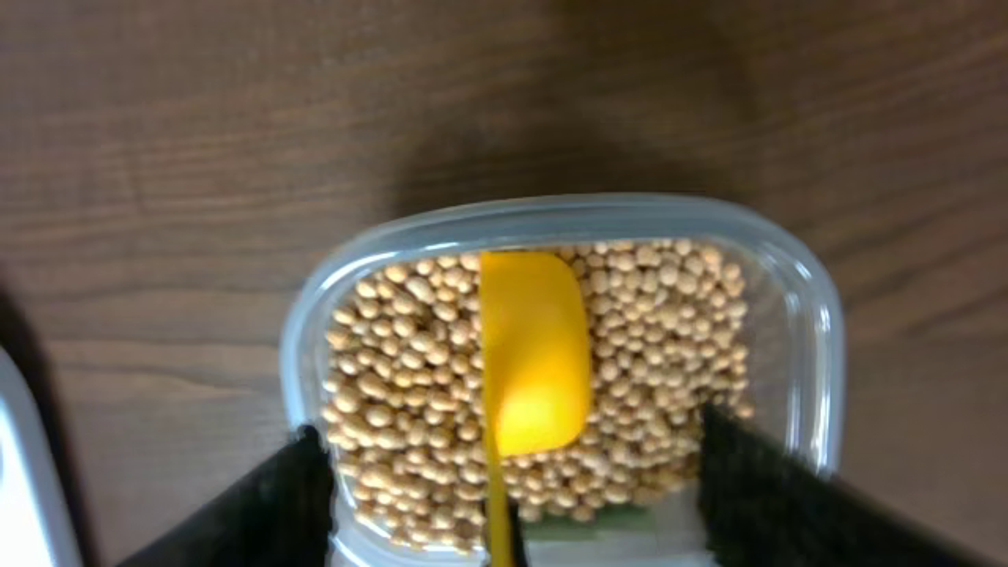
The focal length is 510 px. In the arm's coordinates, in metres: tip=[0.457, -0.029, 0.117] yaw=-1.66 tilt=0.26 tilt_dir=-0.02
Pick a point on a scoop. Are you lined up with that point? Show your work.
Scoop: at (537, 367)
Where the gripper would land: (502, 379)
Gap right in the picture ≈ 0.010 m
Gap up in the picture ≈ 0.002 m
Picture right, in the arm's axes = (cos(yaw), sin(yaw)) = (cos(-1.66), sin(-1.66)) = (-0.089, -0.996)
Picture up, in the arm's axes = (-sin(yaw), cos(yaw)) = (0.996, -0.089)
Move = gap right × picture right + gap up × picture up = 0.010 × (-0.089, -0.996) + 0.002 × (0.996, -0.089) = (0.001, -0.010) m
Goal = tip + move = (0.457, -0.029) + (0.001, -0.010) = (0.458, -0.039) m
Distance to move = √(0.001² + (-0.010)²) = 0.010 m
Lined up (within 0.02 m)? 0.010 < 0.02, so yes
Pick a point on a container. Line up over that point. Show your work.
Container: at (793, 331)
Where the gripper would land: (502, 379)
Gap right in the picture ≈ 0.085 m
Gap up in the picture ≈ 0.011 m
Picture right, in the arm's axes = (cos(yaw), sin(yaw)) = (cos(-1.66), sin(-1.66)) = (-0.089, -0.996)
Picture up, in the arm's axes = (-sin(yaw), cos(yaw)) = (0.996, -0.089)
Move = gap right × picture right + gap up × picture up = 0.085 × (-0.089, -0.996) + 0.011 × (0.996, -0.089) = (0.003, -0.086) m
Goal = tip + move = (0.457, -0.029) + (0.003, -0.086) = (0.460, -0.115) m
Distance to move = √(0.003² + (-0.086)²) = 0.086 m
Lined up already (within 0.02 m)? 0.086 ≥ 0.02, so no
